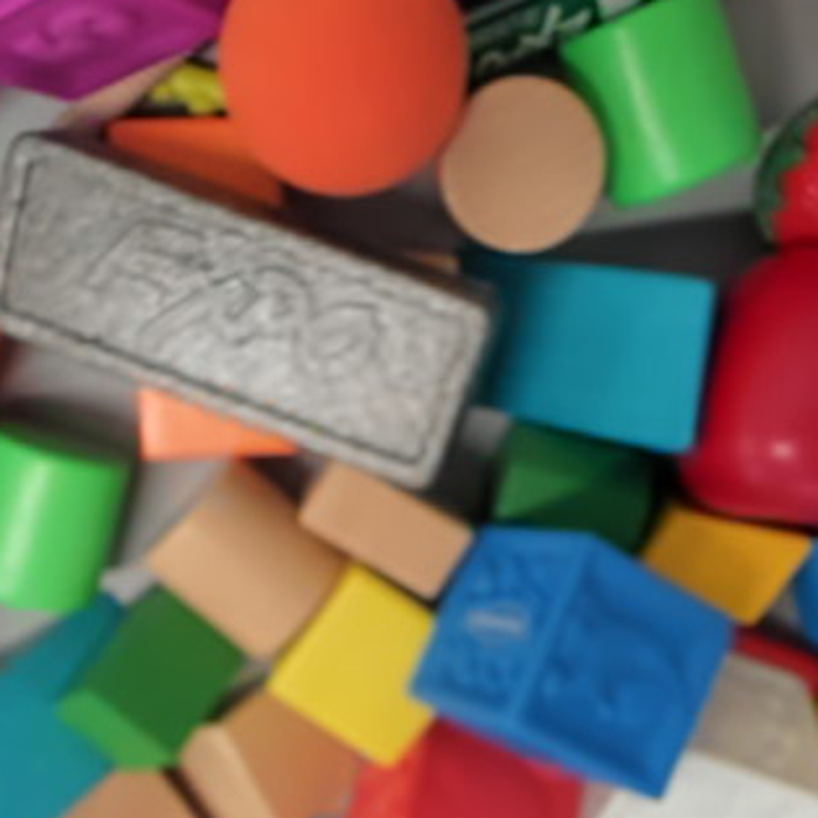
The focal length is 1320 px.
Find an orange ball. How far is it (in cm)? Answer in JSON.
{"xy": [342, 45], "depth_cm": 29.6}
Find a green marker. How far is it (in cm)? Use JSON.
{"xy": [532, 19], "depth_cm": 34.6}
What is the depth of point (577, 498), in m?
0.364
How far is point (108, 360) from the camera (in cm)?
33.8
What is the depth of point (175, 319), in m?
0.333
